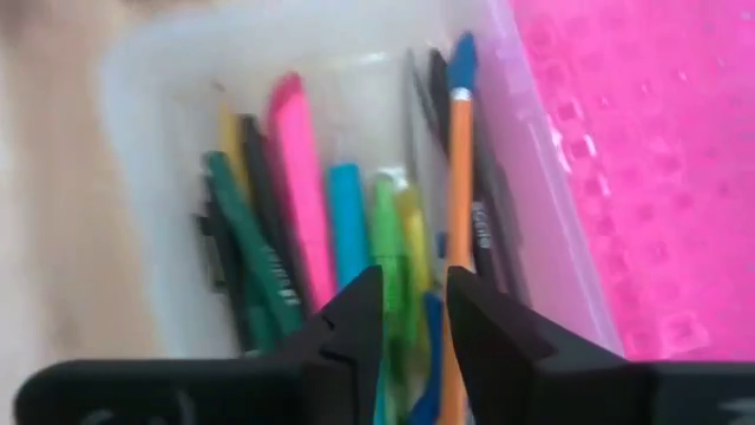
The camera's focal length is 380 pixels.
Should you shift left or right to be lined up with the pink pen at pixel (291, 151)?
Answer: left
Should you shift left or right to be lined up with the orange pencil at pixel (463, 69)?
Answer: right
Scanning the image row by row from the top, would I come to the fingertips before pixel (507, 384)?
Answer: yes
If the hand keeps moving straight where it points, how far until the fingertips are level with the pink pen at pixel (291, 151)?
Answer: 3.9 cm
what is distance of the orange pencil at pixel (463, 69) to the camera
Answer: 14.3 cm
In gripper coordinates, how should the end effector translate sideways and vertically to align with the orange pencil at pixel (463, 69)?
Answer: right 2.1 cm, then up 5.7 cm
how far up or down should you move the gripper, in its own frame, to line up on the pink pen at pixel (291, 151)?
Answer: up 2.9 cm
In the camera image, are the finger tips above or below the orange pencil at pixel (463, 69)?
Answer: below
